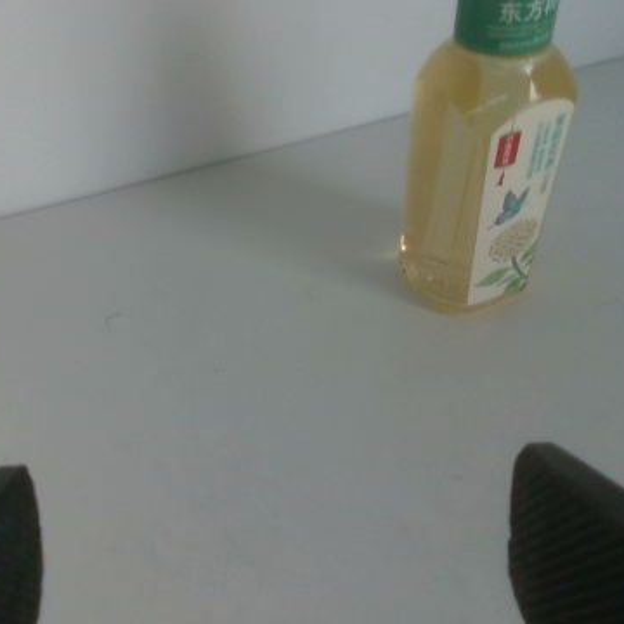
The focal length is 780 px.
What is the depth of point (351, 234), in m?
0.498
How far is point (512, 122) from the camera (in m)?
0.339
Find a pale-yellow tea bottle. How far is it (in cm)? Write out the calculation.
Pixel: (494, 94)
Endpoints: (411, 148), (559, 161)
Size in pixels = √((559 − 411)² + (161 − 148)²) = 149 px
Actual size ≈ 6.9 cm
Distance = focal length × actual size / size in pixels = 780 × 6.9 / 149 = 36.1 cm
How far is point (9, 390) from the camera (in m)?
0.426
